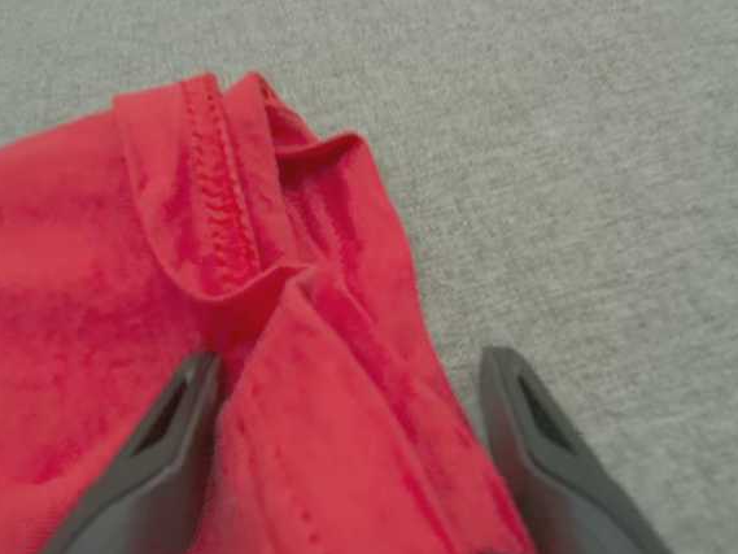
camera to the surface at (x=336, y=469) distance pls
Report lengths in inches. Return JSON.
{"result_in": 3.0}
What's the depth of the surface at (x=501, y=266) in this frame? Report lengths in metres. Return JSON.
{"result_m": 0.111}
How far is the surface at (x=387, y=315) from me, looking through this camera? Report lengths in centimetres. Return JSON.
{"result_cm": 10.2}
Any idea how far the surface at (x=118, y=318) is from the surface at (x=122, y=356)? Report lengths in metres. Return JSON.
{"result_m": 0.006}
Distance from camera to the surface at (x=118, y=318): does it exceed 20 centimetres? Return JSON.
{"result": false}
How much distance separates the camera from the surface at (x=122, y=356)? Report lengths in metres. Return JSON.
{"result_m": 0.100}
